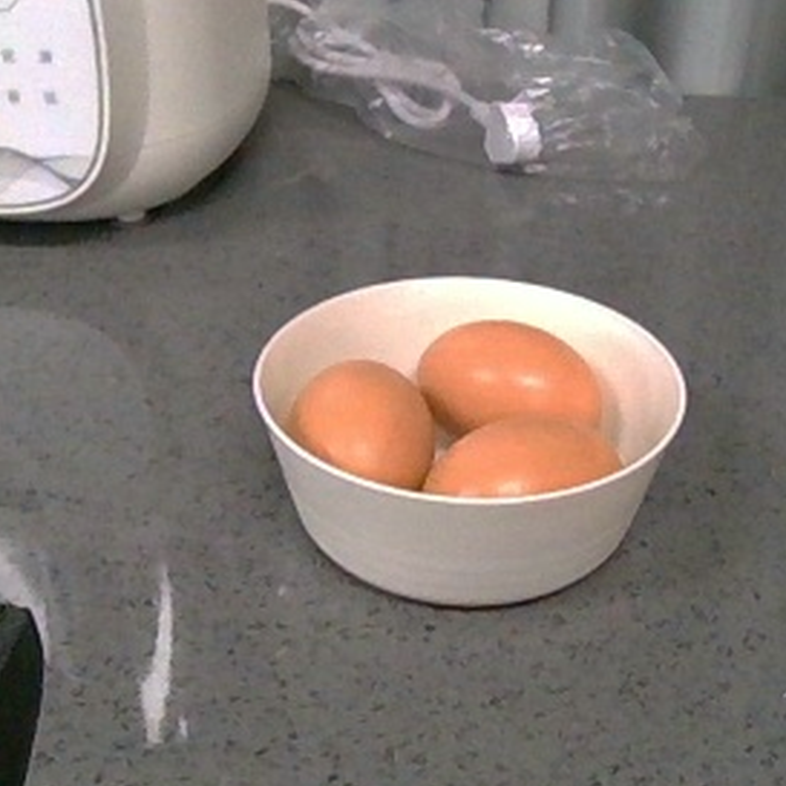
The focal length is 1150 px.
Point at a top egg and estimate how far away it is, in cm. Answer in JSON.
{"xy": [511, 375], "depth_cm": 34.2}
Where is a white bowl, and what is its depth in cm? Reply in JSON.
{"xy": [473, 516], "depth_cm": 27.7}
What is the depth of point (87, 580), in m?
0.32
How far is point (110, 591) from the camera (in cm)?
31.4
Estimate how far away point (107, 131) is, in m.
0.46
